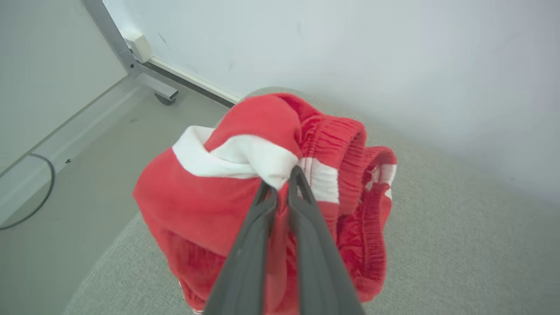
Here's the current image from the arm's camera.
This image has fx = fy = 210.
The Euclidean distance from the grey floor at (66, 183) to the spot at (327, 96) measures 75.2 cm.
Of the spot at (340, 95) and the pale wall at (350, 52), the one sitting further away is the spot at (340, 95).
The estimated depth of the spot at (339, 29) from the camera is 38.1 cm.
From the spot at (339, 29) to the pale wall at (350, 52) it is 4.8 cm.
